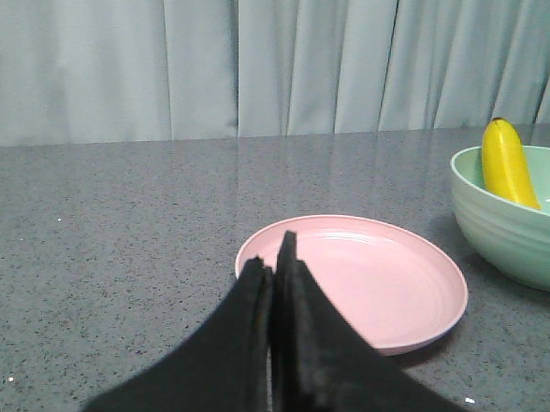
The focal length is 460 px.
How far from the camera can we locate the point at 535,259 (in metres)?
0.378

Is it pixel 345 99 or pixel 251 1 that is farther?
pixel 345 99

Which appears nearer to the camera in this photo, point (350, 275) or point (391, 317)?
point (391, 317)

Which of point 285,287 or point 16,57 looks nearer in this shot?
point 285,287

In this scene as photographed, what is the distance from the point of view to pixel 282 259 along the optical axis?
0.406ft

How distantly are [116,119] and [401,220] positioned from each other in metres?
0.496

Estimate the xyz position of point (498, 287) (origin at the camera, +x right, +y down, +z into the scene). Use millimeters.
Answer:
(206, 75, 427)

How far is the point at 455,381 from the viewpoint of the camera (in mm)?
325

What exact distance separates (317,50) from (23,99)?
0.486m

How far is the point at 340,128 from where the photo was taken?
88.6 cm

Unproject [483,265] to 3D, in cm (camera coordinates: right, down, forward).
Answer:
(20.7, 5.9, 46.0)

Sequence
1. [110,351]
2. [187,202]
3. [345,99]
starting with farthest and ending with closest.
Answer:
[345,99] > [187,202] > [110,351]

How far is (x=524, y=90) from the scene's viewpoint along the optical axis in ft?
3.142

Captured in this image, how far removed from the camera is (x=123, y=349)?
34.4 centimetres

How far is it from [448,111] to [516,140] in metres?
0.482

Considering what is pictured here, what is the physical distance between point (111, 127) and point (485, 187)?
1.906ft

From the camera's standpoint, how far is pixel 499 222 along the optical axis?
0.381m

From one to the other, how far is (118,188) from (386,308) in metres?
0.387

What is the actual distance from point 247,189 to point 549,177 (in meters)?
0.360

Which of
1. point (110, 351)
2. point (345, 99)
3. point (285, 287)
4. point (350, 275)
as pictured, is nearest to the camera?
point (285, 287)

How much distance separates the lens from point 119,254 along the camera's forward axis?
0.461 meters

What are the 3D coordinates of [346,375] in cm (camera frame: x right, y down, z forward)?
(1.0, 2.5, 6.8)

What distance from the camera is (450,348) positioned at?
0.354 meters
